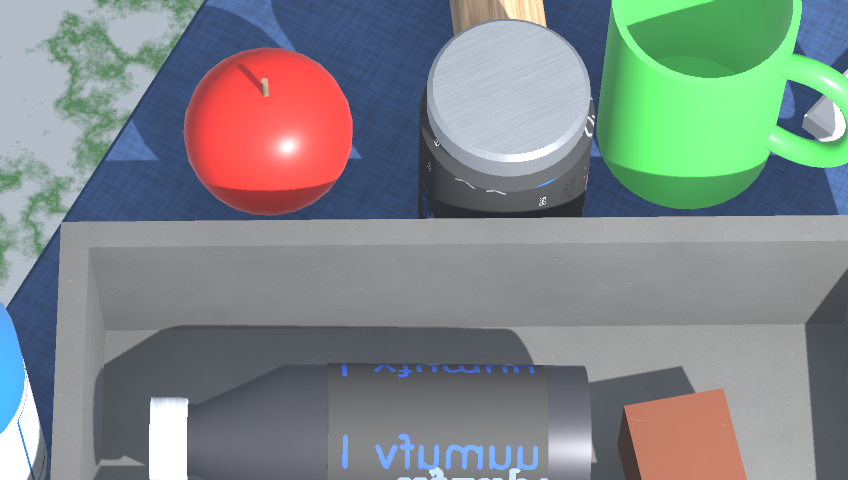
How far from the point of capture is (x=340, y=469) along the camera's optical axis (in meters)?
1.090

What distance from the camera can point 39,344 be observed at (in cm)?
118.7

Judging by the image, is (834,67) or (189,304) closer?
(189,304)

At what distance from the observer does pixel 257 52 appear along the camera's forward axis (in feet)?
3.883

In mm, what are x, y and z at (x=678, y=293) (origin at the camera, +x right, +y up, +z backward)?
(94, -20, -1164)

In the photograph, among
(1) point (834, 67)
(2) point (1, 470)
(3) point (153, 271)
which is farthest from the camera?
(1) point (834, 67)

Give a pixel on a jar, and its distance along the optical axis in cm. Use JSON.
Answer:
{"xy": [505, 125], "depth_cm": 111.2}

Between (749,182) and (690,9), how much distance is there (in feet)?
0.233

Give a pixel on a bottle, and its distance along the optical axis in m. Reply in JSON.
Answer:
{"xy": [381, 425], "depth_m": 1.090}

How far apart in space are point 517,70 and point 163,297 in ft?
0.520

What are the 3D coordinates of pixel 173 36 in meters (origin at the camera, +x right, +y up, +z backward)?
(-0.155, 0.126, -1.941)

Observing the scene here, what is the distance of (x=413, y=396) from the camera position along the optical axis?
1.096 metres

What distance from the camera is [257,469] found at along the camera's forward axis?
109.3 centimetres

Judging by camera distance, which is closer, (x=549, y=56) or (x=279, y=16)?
(x=549, y=56)

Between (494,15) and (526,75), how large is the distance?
0.085m

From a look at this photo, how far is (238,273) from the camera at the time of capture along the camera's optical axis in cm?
114.3

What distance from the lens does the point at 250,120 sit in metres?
1.164

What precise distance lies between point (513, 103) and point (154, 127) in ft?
0.582

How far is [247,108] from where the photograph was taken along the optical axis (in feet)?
3.825
